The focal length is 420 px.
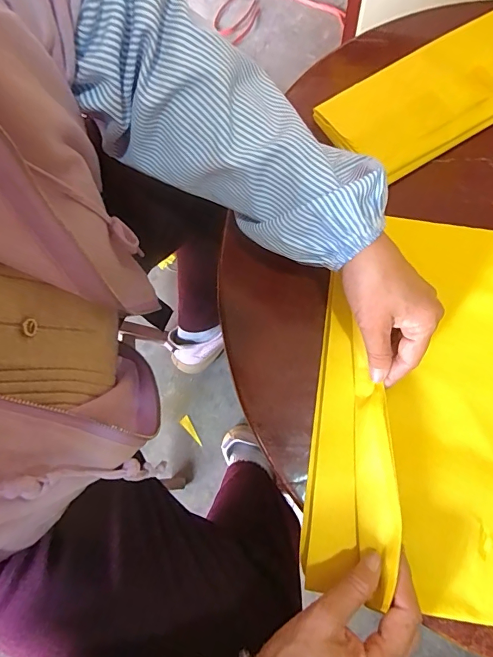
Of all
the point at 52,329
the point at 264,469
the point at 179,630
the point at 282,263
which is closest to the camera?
the point at 52,329

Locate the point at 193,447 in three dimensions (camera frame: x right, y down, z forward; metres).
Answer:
(-0.105, 0.247, 0.878)

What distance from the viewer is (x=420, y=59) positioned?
18.06 inches

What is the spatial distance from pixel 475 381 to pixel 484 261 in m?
0.121

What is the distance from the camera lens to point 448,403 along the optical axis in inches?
14.56

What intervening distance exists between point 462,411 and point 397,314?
130 mm

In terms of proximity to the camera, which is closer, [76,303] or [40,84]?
[40,84]

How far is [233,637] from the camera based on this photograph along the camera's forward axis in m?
0.337

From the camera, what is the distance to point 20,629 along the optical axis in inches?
13.37

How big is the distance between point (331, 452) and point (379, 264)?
0.179 meters

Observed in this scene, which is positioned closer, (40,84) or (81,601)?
(40,84)

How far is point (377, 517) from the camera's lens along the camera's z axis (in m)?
0.331

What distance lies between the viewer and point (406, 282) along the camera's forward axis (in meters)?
0.307

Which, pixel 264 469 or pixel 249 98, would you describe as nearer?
pixel 249 98

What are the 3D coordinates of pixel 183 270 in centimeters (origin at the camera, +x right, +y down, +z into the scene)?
(-10.1, -9.8, 70.1)

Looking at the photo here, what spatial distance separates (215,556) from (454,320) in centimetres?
32.0

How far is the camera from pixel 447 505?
0.347 meters

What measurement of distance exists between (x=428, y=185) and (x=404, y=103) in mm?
96

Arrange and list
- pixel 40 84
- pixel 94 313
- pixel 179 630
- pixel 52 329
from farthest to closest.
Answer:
pixel 179 630
pixel 94 313
pixel 52 329
pixel 40 84

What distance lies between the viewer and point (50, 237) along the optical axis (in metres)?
0.242

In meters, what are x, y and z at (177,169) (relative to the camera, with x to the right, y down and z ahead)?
(-0.051, -0.123, 0.323)

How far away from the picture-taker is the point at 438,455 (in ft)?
1.179

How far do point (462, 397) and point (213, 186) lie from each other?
0.944 feet
